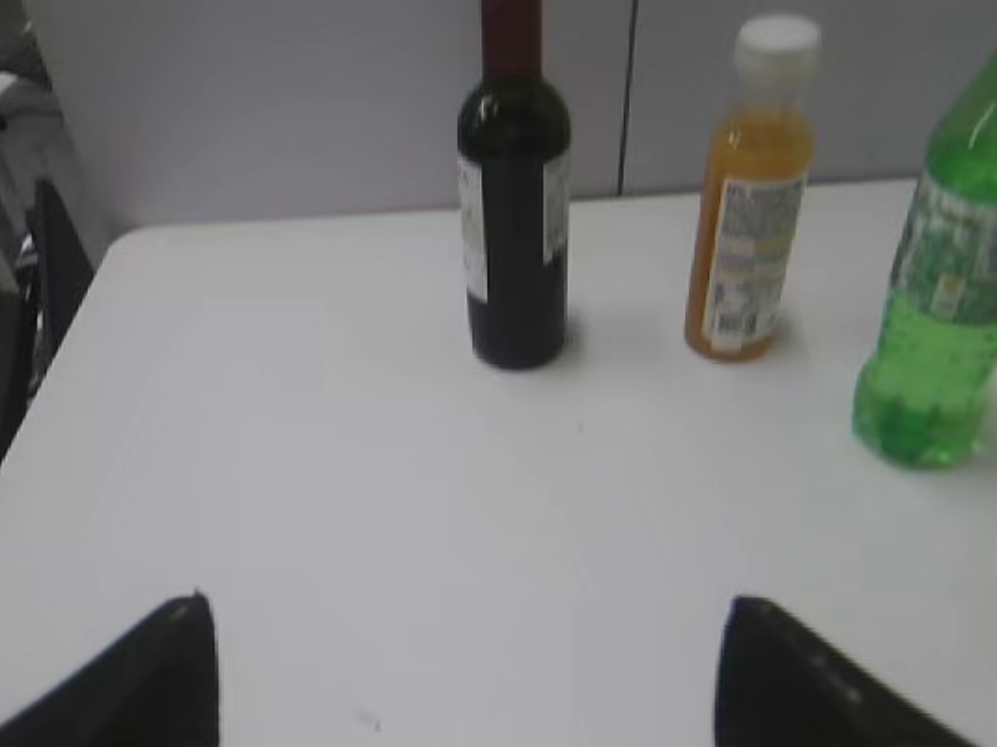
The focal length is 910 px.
Pushing the orange-juice bottle at pixel (764, 144) leftward: does that bring it nearer the image centre?
Yes
Would someone who claims the orange-juice bottle at pixel (764, 144) lies left of the image centre be mistaken?
Yes
